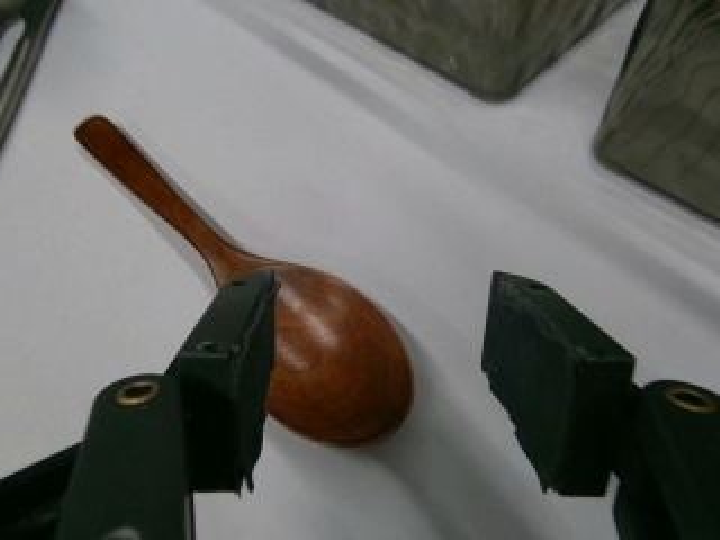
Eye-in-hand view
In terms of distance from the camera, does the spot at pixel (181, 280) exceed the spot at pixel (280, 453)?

Yes.

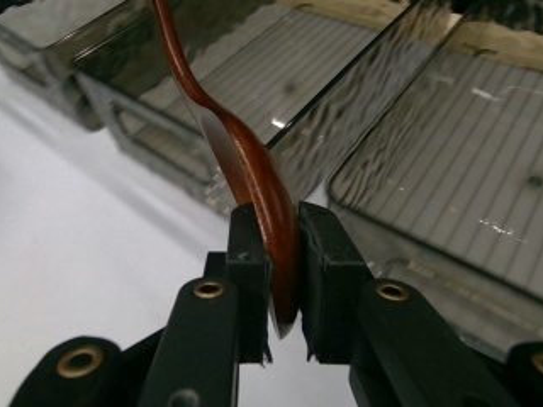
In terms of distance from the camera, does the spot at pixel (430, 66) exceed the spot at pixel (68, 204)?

No.

